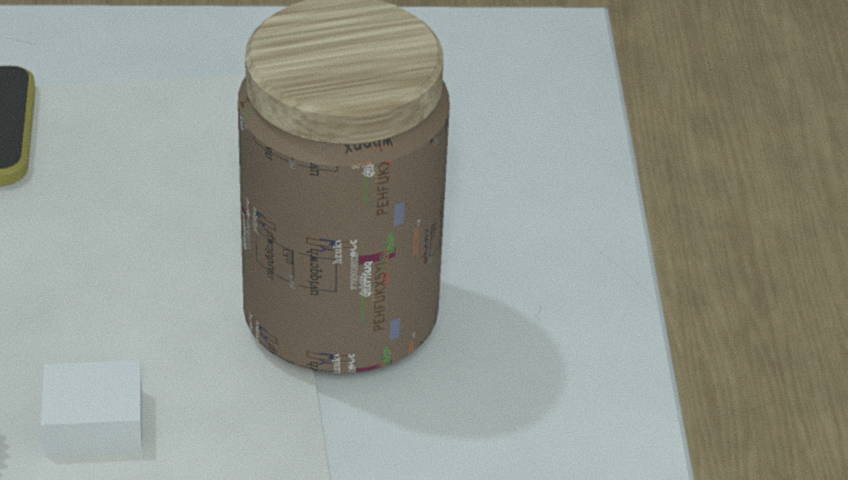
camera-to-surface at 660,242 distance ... 222.4 centimeters
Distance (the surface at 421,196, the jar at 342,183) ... 3.2 centimeters
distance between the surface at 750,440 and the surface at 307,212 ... 138.1 centimeters
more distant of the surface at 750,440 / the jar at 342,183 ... The surface at 750,440
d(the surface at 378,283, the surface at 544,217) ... 12.1 centimeters
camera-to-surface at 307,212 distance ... 69.4 centimeters
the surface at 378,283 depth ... 71.6 centimeters
